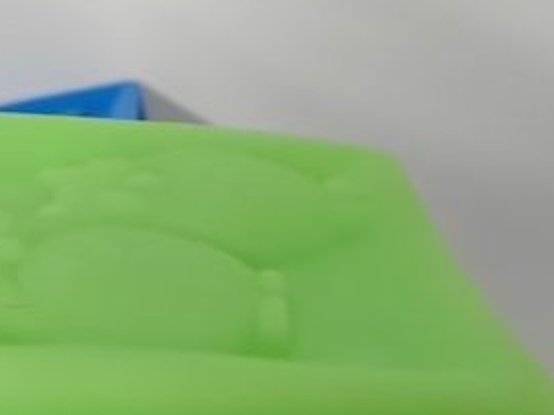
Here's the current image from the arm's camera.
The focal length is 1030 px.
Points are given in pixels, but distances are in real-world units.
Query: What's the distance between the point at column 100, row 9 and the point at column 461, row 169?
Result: Approximately 10.2 centimetres
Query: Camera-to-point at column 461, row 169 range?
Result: Approximately 27.6 centimetres
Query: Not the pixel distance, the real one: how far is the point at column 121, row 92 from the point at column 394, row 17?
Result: Approximately 7.0 centimetres
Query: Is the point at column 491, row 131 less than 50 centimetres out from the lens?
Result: Yes
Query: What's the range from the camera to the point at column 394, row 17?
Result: Approximately 26.0 centimetres
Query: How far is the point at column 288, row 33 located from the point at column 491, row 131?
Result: Approximately 5.9 centimetres
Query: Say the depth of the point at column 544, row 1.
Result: Approximately 26.4 centimetres
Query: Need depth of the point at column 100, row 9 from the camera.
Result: Approximately 25.0 centimetres
